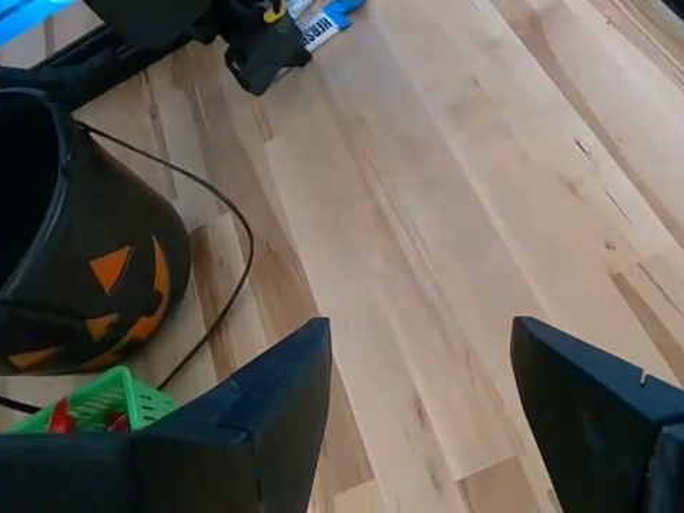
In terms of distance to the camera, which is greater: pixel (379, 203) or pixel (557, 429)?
pixel (379, 203)
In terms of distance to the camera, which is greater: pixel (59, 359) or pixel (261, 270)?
pixel (261, 270)
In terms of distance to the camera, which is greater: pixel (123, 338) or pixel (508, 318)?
pixel (123, 338)
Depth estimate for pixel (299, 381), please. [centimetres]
7.8 cm
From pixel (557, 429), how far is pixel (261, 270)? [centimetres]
29.6 cm
